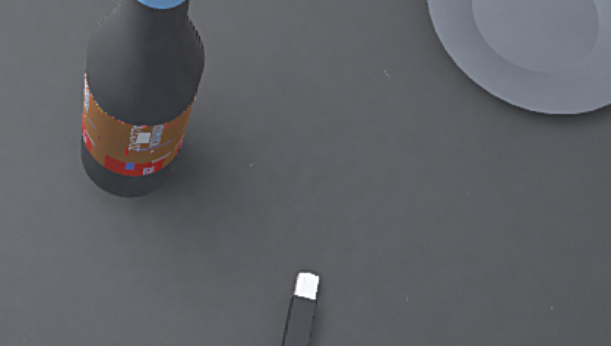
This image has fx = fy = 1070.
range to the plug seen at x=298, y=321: 0.638 metres
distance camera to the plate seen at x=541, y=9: 0.762 metres
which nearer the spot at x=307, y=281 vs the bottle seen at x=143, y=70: the bottle seen at x=143, y=70
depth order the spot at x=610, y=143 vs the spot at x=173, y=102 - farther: the spot at x=610, y=143
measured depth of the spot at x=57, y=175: 0.649 metres
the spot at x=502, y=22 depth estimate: 0.752 metres
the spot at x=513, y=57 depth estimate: 0.744 metres
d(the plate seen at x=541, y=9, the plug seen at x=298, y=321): 0.291 metres
